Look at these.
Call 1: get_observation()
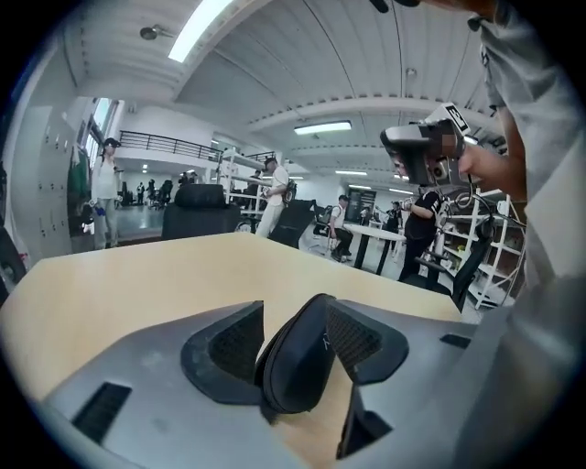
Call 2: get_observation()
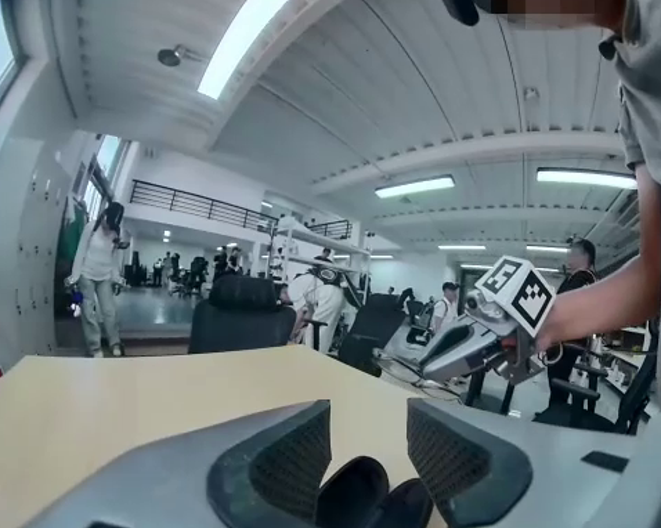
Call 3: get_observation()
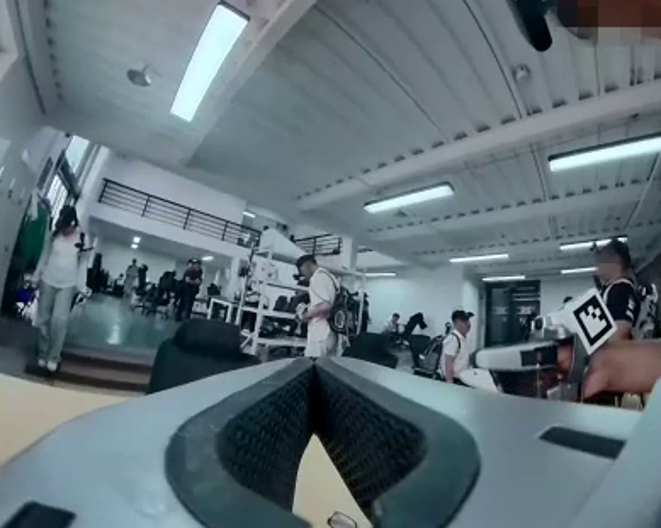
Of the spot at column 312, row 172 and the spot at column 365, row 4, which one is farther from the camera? The spot at column 312, row 172.
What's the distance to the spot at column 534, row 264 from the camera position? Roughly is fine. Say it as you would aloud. Four hundred thirty-four centimetres.
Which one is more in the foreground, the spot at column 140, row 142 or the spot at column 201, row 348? The spot at column 201, row 348.
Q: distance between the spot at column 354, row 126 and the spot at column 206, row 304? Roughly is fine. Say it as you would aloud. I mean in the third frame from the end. Three hundred sixty-one centimetres.
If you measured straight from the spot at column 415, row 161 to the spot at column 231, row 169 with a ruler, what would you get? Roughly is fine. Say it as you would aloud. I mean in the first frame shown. Three hundred six centimetres.
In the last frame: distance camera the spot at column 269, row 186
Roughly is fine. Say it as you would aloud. Three hundred seventy-four centimetres.
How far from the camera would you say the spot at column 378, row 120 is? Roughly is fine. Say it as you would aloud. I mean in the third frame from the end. Two hundred one centimetres.
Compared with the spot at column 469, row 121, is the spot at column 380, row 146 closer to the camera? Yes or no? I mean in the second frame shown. No.
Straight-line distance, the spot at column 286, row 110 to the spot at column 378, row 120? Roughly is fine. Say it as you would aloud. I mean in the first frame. One hundred eighty-four centimetres.
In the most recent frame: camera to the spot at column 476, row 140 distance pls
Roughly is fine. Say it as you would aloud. Two hundred eleven centimetres.
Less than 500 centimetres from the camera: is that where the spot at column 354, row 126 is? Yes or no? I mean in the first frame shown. Yes.
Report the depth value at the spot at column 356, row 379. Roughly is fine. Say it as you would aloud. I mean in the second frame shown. Fifty-seven centimetres.
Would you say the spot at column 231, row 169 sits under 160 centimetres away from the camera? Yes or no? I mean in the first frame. No.
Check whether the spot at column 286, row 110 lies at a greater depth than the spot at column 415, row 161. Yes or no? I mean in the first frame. Yes.
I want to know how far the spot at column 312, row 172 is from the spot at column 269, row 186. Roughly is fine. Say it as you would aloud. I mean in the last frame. Eighty-seven centimetres.
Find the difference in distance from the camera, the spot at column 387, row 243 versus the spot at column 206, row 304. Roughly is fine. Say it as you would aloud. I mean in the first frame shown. One hundred fifty-four centimetres.
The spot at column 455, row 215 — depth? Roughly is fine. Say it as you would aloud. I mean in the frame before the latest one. Three hundred sixty-four centimetres.
